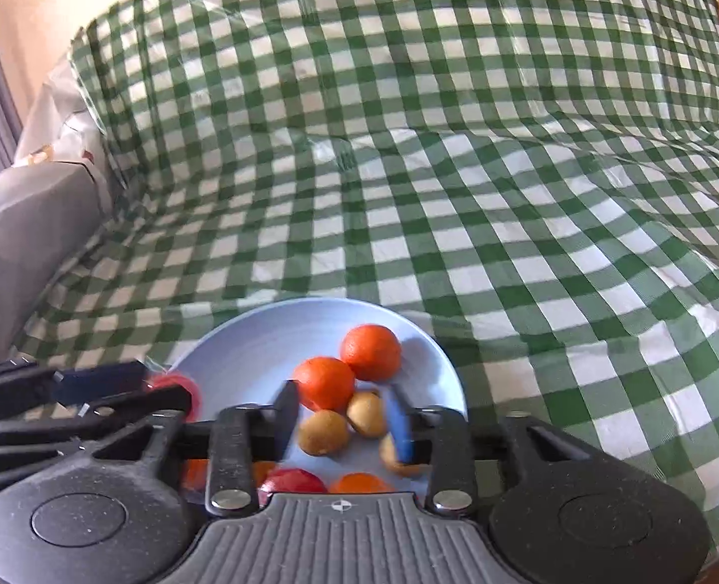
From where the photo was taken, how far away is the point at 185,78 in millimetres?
523

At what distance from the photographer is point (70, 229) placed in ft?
1.384

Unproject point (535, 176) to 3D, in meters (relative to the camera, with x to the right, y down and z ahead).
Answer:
(0.217, -0.143, 0.412)

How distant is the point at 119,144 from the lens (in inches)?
21.37

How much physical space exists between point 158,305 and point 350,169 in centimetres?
31.0

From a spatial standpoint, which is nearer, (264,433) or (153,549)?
(153,549)

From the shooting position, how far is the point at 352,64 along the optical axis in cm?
52.2

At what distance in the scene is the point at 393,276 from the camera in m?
0.332

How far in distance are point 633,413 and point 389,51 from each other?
0.579m

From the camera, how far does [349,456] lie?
20.1cm

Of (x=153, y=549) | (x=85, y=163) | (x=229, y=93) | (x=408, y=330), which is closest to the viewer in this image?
(x=153, y=549)

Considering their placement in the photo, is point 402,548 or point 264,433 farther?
point 264,433

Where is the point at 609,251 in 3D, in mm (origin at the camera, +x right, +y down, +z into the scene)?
(241, -40, 302)

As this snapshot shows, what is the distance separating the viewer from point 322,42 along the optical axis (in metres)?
0.506

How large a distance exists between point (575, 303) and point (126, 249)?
1.749 feet

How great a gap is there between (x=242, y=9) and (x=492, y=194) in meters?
0.502

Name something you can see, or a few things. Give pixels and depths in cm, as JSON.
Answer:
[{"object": "pale blue plate", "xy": [256, 338], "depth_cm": 27.5}]

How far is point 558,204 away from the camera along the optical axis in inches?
14.91
